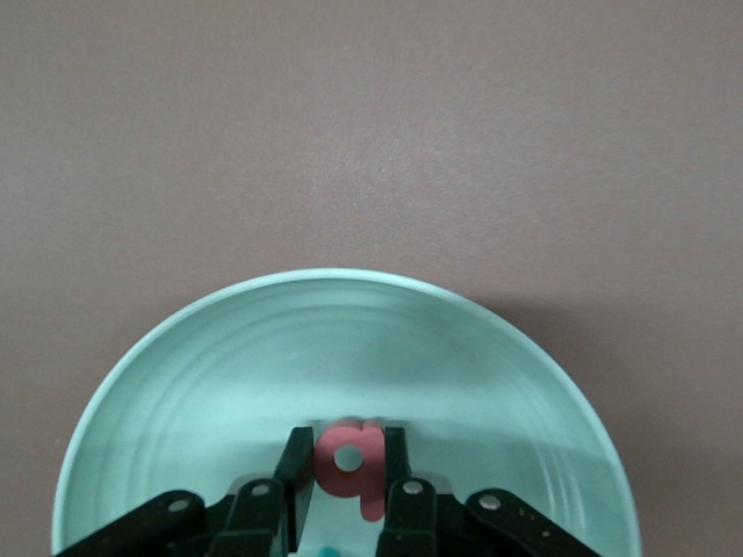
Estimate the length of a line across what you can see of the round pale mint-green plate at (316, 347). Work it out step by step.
Physical size: about 16.8 cm
Opposite edges: (86, 409), (594, 414)
Size in the image = sqrt((594 - 86)^2 + (414 - 409)^2) = 508 px
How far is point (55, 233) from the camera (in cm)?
17.8
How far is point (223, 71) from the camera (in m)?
0.169
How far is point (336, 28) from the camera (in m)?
0.165
